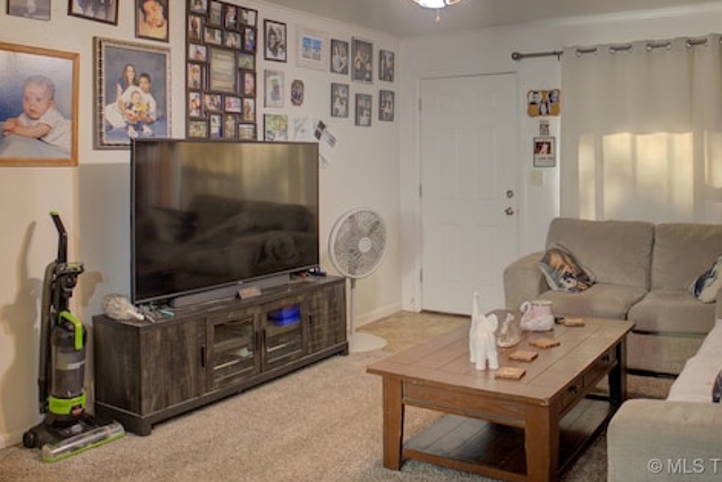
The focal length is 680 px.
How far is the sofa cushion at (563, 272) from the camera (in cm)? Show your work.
Opposite edges: (547, 249), (583, 291)
Physical size ≈ 35.3 cm
Size in pixels = sqrt((583 - 547)^2 + (291 - 249)^2) = 55 px
Distance from the camera = focal length * physical size / size in pixels = 680 * 35.3 / 55 = 436.4 cm
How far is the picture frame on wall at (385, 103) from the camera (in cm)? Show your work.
Opposite edges: (387, 89), (385, 122)
Physical size ≈ 26.9 cm
Size in pixels = sqrt((387 - 385)^2 + (122 - 89)^2) = 33 px
Distance from the camera = focal length * physical size / size in pixels = 680 * 26.9 / 33 = 554.3 cm
